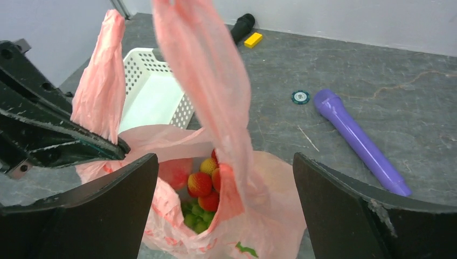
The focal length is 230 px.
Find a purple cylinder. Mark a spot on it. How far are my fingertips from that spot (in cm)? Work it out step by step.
Where the fingertips would meet: pixel (225, 157), depth ≈ 14.9 cm
Purple cylinder: pixel (329, 105), depth ≈ 44.6 cm
Ahead = object depth - fingertip depth = 44.6 - 14.9 = 29.7 cm
Right of the fingertips ≈ 19.6 cm
Down from the fingertips ≈ -6.5 cm
Total distance = sqrt(ahead^2 + right^2 + down^2) = sqrt(29.7^2 + 19.6^2 + (-6.5)^2) = 36.2 cm
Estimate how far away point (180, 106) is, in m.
0.465
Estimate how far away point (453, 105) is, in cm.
44.4
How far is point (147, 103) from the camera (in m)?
0.589
